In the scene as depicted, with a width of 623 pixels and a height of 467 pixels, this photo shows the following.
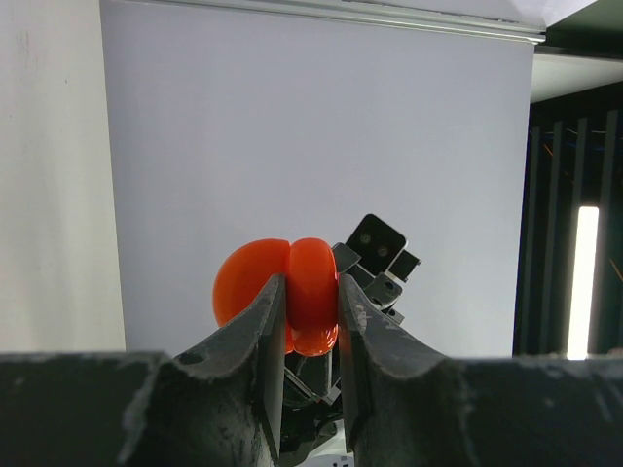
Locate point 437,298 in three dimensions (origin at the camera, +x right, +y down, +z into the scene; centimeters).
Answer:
(28.3, 15.5, 89.6)

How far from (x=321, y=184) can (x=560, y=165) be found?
72.20 inches

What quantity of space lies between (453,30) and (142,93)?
64.8 cm

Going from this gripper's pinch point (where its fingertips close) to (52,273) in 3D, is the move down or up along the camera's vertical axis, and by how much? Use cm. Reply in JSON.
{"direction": "down", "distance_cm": 2.3}

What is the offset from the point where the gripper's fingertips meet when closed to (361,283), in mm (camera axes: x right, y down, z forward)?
(33, 17, 121)

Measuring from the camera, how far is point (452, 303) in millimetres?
908

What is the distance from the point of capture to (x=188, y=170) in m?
0.725

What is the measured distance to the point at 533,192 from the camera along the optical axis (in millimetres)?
2164

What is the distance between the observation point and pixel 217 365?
6.8cm

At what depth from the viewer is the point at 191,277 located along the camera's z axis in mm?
751

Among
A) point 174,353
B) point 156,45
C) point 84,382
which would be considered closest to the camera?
point 84,382

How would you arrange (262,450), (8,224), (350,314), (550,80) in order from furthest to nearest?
(550,80) > (8,224) > (350,314) > (262,450)

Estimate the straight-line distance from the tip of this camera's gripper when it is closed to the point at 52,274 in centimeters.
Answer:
35.8

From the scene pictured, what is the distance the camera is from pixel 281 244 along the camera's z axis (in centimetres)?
16.0

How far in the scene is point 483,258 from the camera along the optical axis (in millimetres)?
915

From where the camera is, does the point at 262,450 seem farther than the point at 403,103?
No

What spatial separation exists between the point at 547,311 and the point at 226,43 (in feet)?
7.221

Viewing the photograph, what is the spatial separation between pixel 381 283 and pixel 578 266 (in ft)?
6.894

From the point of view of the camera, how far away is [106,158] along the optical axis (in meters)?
0.607

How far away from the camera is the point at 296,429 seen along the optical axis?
326mm

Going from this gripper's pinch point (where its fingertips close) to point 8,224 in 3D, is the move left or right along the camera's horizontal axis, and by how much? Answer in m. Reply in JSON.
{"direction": "left", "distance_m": 0.250}

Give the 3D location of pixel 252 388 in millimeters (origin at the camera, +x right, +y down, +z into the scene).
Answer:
(-12, 29, 69)

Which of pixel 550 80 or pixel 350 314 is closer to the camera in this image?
pixel 350 314

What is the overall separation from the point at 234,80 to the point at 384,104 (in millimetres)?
313

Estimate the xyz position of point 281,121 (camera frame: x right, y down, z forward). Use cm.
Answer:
(-7.2, -22.3, 75.8)

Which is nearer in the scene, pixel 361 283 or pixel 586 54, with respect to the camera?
pixel 361 283

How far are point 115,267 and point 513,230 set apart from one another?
0.875 meters
